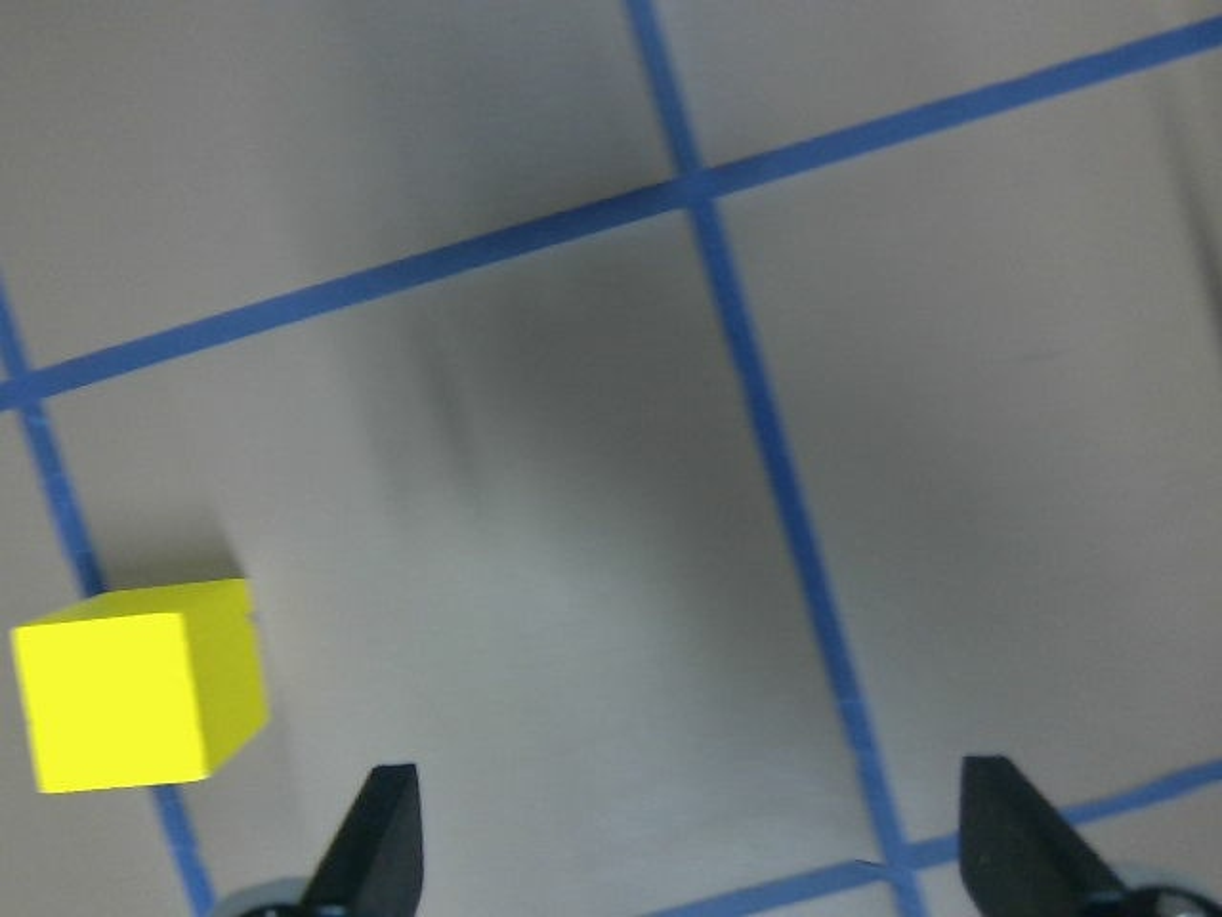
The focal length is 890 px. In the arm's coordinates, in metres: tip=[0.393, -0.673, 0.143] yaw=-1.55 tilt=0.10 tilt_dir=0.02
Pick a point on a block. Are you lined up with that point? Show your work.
Block: at (142, 679)
Spot straight below the gripper: (656, 622)
Gap right in the picture ≈ -0.150 m
Gap up in the picture ≈ -0.004 m
Picture right, in the arm's axes = (cos(yaw), sin(yaw)) = (cos(-1.55), sin(-1.55)) = (0.021, -1.000)
Picture up, in the arm's axes = (-sin(yaw), cos(yaw)) = (1.000, 0.021)
Move = gap right * picture right + gap up * picture up = -0.150 * (0.021, -1.000) + (-0.004) * (1.000, 0.021) = (-0.007, 0.150) m
New position = tip + move = (0.393, -0.673) + (-0.007, 0.150) = (0.386, -0.523) m
Length of the move = sqrt((-0.007)^2 + 0.150^2) = 0.150 m
Lined up (within 0.02 m)? 0.150 >= 0.02, so no
